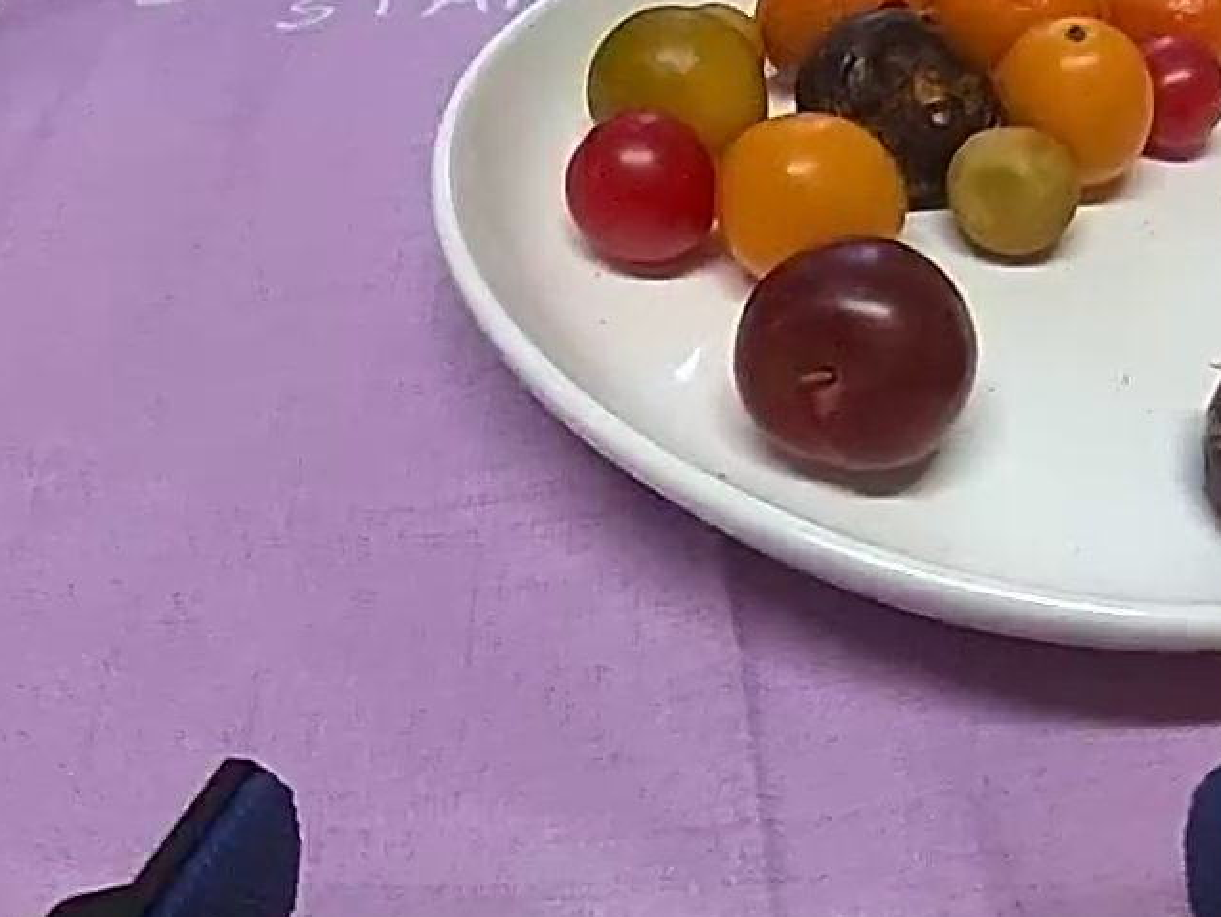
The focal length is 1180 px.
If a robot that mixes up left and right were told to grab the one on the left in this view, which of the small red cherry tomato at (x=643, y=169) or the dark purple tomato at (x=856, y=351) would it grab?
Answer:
the dark purple tomato
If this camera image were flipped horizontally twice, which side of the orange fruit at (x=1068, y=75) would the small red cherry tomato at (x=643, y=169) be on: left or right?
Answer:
left
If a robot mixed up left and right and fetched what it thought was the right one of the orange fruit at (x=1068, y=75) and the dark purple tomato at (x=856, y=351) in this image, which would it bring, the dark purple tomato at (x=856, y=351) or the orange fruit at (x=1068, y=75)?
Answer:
the dark purple tomato
